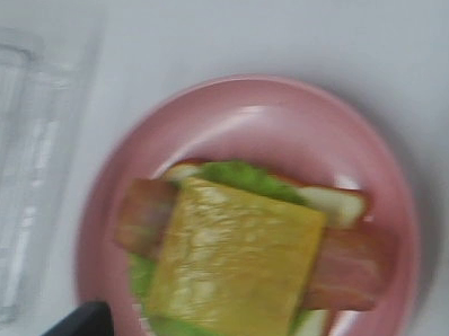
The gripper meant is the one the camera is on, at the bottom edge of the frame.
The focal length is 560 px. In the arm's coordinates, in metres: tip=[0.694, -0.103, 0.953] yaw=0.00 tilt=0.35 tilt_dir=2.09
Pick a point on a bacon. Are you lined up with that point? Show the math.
Bacon: pixel (146, 206)
Spot straight below the gripper: (339, 224)
Gap right in the picture ≈ -0.113 m
Gap up in the picture ≈ 0.007 m
Picture right, in the arm's axes = (cos(yaw), sin(yaw)) = (cos(0.00), sin(0.00)) = (1.000, 0.000)
Picture up, in the arm's axes = (-sin(yaw), cos(yaw)) = (0.000, 1.000)
Move = gap right × picture right + gap up × picture up = -0.113 × (1.000, 0.000) + 0.007 × (0.000, 1.000) = (-0.113, 0.007) m
Target = tip + move = (0.694, -0.103) + (-0.113, 0.007) = (0.581, -0.096) m
Length of the move = √((-0.113)² + 0.007²) = 0.113 m
Lined up (within 0.02 m)? 0.113 ≥ 0.02, so no
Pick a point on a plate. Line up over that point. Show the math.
Plate: pixel (283, 125)
Spot straight below the gripper: (339, 224)
Gap right in the picture ≈ -0.037 m
Gap up in the picture ≈ 0.056 m
Picture right, in the arm's axes = (cos(yaw), sin(yaw)) = (cos(0.00), sin(0.00)) = (1.000, 0.000)
Picture up, in the arm's axes = (-sin(yaw), cos(yaw)) = (0.000, 1.000)
Move = gap right × picture right + gap up × picture up = -0.037 × (1.000, 0.000) + 0.056 × (0.000, 1.000) = (-0.037, 0.056) m
Target = tip + move = (0.694, -0.103) + (-0.037, 0.056) = (0.657, -0.047) m
Length of the move = √((-0.037)² + 0.056²) = 0.067 m
Lined up to begin with (within 0.02 m)? 0.067 ≥ 0.02, so no
